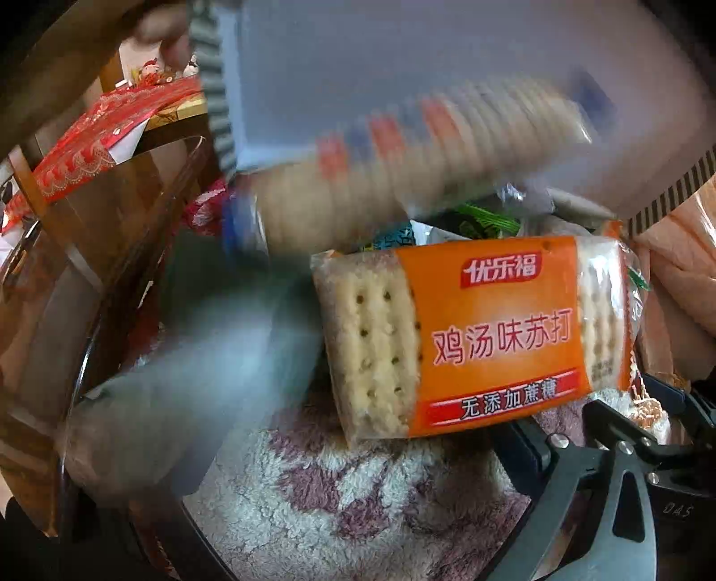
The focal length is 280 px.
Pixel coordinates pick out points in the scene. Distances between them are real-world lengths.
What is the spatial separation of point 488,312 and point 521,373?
0.021 metres

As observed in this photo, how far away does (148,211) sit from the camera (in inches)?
6.30

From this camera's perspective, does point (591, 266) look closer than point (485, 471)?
Yes

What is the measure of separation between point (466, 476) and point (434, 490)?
0.045 feet

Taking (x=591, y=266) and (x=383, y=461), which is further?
(x=383, y=461)

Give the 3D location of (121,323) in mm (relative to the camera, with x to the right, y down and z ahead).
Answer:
(-147, 14, 125)

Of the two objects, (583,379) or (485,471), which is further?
(485,471)

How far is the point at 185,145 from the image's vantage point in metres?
0.230

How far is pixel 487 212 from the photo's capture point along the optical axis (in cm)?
12.7

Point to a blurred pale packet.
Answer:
[193, 380]

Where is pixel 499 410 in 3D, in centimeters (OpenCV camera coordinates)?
(4.1, 3.2, 6.7)

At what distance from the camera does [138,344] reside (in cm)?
12.0

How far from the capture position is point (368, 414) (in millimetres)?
74

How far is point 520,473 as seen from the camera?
0.206 ft

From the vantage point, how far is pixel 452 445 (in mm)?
90

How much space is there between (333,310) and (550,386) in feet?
0.226

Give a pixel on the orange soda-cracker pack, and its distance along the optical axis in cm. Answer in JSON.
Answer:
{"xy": [475, 340], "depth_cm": 6.8}

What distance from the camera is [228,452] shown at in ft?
0.287

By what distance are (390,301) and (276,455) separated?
0.071 metres
